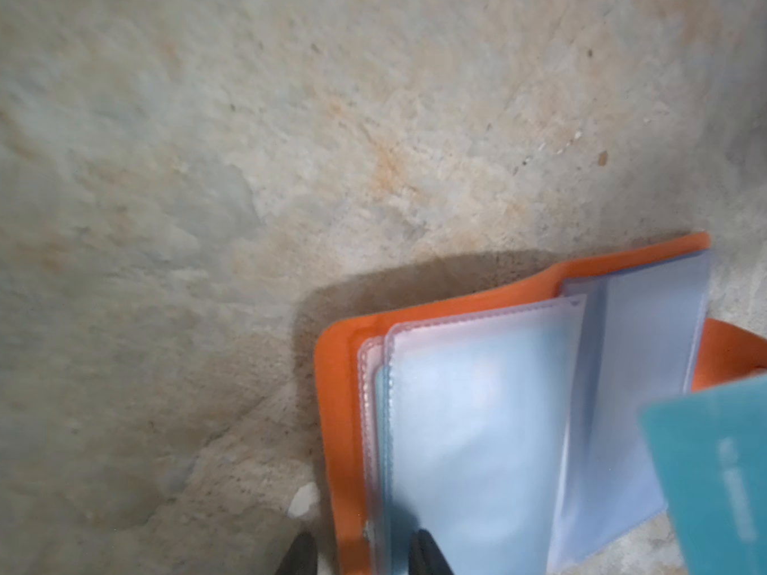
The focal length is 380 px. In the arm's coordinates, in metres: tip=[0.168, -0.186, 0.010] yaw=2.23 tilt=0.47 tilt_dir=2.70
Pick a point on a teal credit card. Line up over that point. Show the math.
Teal credit card: pixel (750, 436)
Spot straight below the gripper: (358, 554)
Error right in the image ≈ 0.070 m
Error up in the image ≈ 0.036 m
Image right, in the arm's axes = (cos(yaw), sin(yaw)) = (cos(2.23), sin(2.23)) = (-0.612, 0.790)
Image up, in the arm's axes = (-sin(yaw), cos(yaw)) = (-0.790, -0.612)
Move = error right × image right + error up × image up = 0.070 × (-0.612, 0.790) + 0.036 × (-0.790, -0.612) = (-0.071, 0.033) m
Target = tip + move = (0.168, -0.186) + (-0.071, 0.033) = (0.097, -0.153) m
Distance to move = √((-0.071)² + 0.033²) = 0.078 m
Lined up to begin with (within 0.02 m)? 0.078 ≥ 0.02, so no
